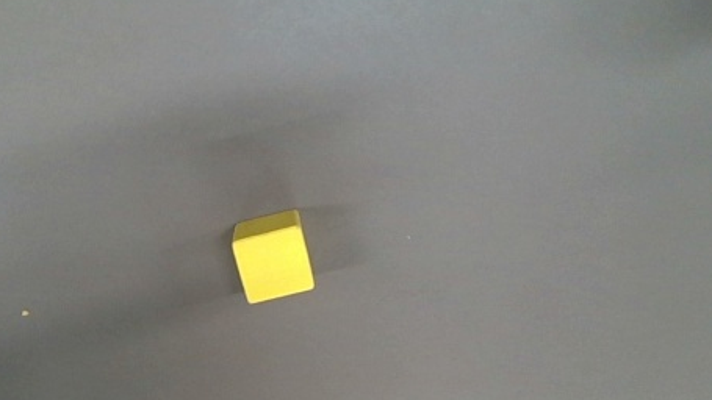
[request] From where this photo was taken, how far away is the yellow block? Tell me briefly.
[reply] The yellow block has a depth from the camera of 41.7 centimetres.
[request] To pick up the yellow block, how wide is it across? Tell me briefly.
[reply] The yellow block is roughly 4.8 centimetres across.
